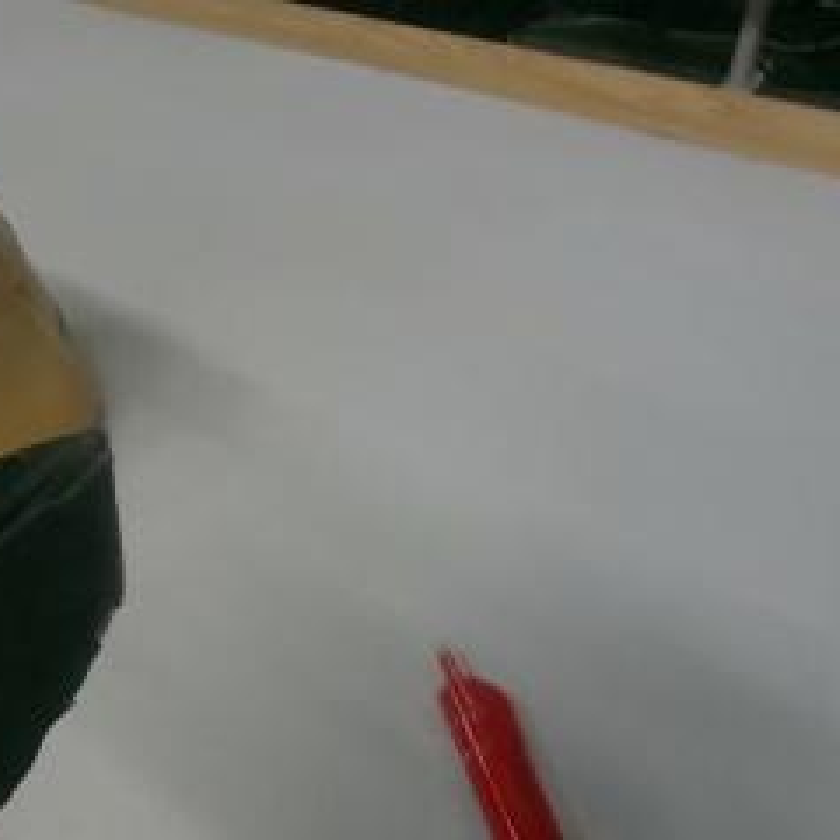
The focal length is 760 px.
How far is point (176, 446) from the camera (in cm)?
25.5
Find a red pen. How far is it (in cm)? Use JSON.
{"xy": [474, 701], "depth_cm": 18.5}
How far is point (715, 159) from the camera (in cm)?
34.6
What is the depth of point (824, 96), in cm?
161.7
